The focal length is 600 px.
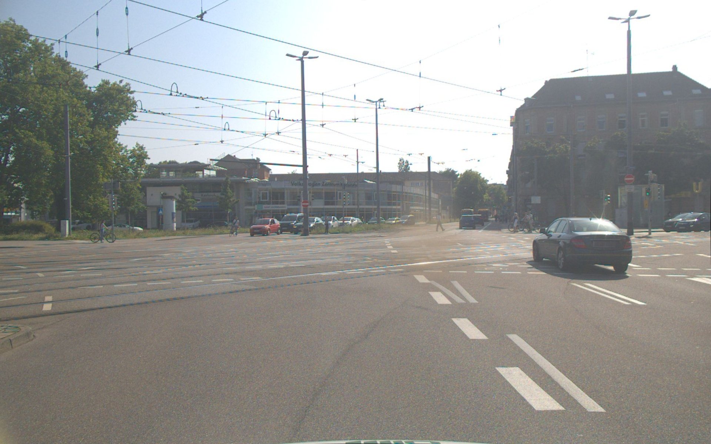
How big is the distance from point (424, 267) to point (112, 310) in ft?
31.0

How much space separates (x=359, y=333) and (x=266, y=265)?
10910 mm

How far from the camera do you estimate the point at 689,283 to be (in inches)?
537

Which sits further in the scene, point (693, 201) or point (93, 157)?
point (693, 201)

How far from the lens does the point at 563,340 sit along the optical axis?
769 cm

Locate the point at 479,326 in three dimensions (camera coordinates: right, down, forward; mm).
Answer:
(1687, 1481, 8548)

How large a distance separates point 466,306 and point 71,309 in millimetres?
6668

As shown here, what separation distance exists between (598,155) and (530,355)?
69.8 m

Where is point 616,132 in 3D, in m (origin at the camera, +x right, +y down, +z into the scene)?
(30.69, -9.91, 71.98)

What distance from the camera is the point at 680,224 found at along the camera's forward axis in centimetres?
4610

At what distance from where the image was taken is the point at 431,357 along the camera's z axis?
265 inches

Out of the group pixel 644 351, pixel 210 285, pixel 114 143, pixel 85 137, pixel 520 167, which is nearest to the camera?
pixel 644 351

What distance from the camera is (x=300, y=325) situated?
8613mm

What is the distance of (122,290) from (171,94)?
895 centimetres

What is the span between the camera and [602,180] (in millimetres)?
74383

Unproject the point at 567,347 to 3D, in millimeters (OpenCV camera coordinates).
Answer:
(2528, 1507, 7317)

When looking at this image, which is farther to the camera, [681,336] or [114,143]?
[114,143]

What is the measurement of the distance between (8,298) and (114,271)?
241 inches

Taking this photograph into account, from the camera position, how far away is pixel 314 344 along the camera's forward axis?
738 centimetres

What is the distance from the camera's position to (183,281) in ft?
46.6

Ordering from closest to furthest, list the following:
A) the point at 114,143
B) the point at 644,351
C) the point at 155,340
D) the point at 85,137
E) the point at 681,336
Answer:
the point at 644,351, the point at 155,340, the point at 681,336, the point at 85,137, the point at 114,143

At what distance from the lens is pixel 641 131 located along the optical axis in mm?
79327

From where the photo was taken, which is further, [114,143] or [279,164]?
[114,143]
